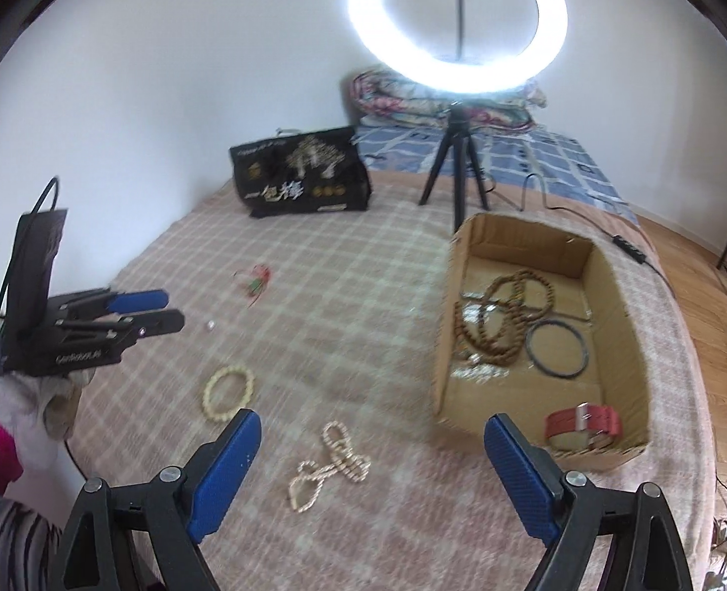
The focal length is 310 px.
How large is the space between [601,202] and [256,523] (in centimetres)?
84.6

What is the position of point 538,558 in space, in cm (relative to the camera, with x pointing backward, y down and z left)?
(-12.3, 17.6, -12.1)

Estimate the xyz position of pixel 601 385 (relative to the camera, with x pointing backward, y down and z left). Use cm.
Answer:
(-21.2, 7.7, -22.1)

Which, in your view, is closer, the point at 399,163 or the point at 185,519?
the point at 185,519

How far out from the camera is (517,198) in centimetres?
50.1

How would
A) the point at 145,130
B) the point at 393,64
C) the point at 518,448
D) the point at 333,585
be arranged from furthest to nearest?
the point at 145,130, the point at 393,64, the point at 333,585, the point at 518,448

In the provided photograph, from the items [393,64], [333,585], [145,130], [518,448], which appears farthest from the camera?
[145,130]

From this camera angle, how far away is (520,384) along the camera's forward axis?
0.745 feet

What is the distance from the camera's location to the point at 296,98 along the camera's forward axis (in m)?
0.849

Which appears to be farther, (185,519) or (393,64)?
(393,64)

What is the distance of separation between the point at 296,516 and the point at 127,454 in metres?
0.200

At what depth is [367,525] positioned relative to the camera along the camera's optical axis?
16.6 centimetres

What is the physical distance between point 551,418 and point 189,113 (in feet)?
2.722

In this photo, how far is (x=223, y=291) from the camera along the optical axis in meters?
0.378

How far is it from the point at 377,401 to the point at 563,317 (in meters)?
0.216

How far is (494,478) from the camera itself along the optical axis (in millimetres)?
178

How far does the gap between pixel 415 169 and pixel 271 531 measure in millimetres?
721

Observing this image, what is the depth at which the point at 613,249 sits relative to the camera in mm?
373

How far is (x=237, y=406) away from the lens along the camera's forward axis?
0.250 metres

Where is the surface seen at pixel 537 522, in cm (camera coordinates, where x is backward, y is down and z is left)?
(-5.4, 5.8, -4.6)

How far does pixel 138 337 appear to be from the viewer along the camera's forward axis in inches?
6.76

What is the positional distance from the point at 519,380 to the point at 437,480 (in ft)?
0.365

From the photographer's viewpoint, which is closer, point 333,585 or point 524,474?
point 524,474
